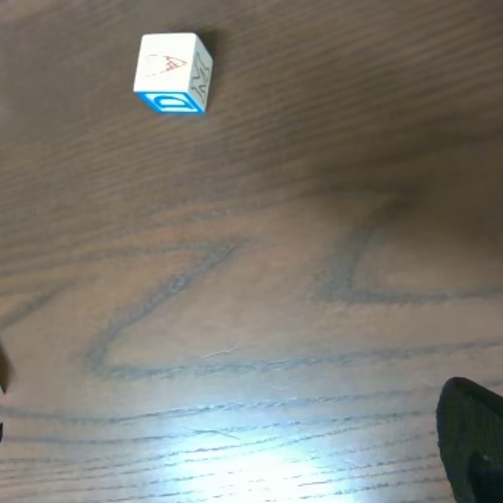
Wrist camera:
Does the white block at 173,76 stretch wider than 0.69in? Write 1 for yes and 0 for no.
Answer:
1
